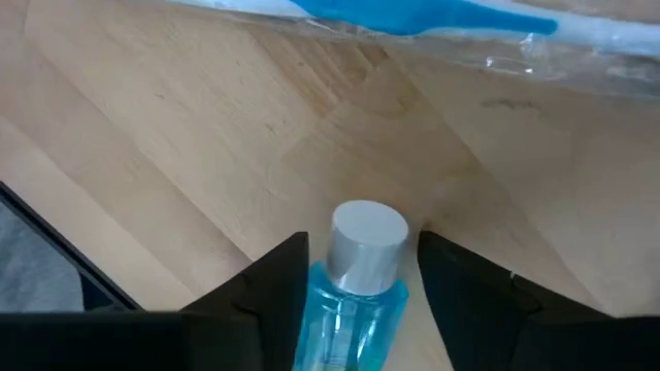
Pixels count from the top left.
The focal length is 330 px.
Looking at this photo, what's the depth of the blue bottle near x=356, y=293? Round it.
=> around 10 centimetres
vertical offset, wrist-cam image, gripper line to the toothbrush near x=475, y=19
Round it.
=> up by 6 centimetres
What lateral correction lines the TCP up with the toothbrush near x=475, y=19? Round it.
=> right by 2 centimetres
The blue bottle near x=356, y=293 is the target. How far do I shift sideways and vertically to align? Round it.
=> left by 0 centimetres, down by 1 centimetre
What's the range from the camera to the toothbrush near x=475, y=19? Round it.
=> around 7 centimetres
